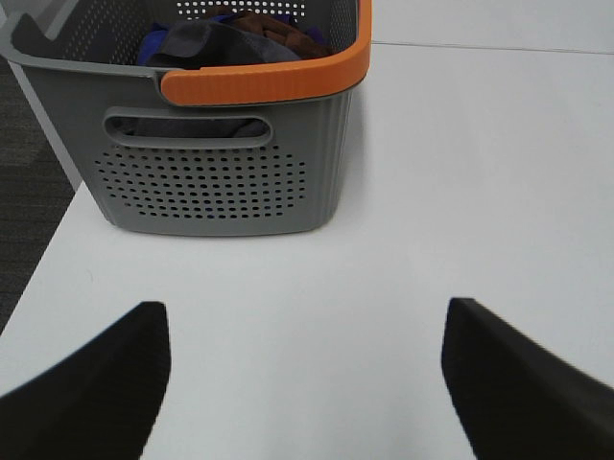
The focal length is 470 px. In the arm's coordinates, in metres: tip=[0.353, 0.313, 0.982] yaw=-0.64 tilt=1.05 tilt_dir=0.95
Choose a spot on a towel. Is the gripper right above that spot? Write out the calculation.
Towel: pixel (210, 43)
Spot straight below the gripper: below the image
Offset right in the image ≈ -0.099 m
Offset up in the image ≈ 0.395 m
Image right, in the arm's axes = (cos(yaw), sin(yaw)) = (cos(-0.64), sin(-0.64)) = (0.802, -0.597)
Image up, in the arm's axes = (-sin(yaw), cos(yaw)) = (0.597, 0.802)
Move = offset right × image right + offset up × image up = -0.099 × (0.802, -0.597) + 0.395 × (0.597, 0.802) = (0.156, 0.376) m
Goal = tip + move = (0.353, 0.313) + (0.156, 0.376) = (0.509, 0.689) m
Distance to move = √(0.156² + 0.376²) = 0.407 m
Lined up (within 0.02 m)? 0.407 ≥ 0.02, so no
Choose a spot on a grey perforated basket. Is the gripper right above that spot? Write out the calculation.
Grey perforated basket: pixel (220, 181)
Spot straight below the gripper: below the image
Offset right in the image ≈ -0.070 m
Offset up in the image ≈ 0.211 m
Image right, in the arm's axes = (cos(yaw), sin(yaw)) = (cos(-0.64), sin(-0.64)) = (0.802, -0.597)
Image up, in the arm's axes = (-sin(yaw), cos(yaw)) = (0.597, 0.802)
Move = offset right × image right + offset up × image up = -0.070 × (0.802, -0.597) + 0.211 × (0.597, 0.802) = (0.070, 0.211) m
Goal = tip + move = (0.353, 0.313) + (0.070, 0.211) = (0.423, 0.524) m
Distance to move = √(0.070² + 0.211²) = 0.222 m
Lined up (within 0.02 m)? 0.222 ≥ 0.02, so no
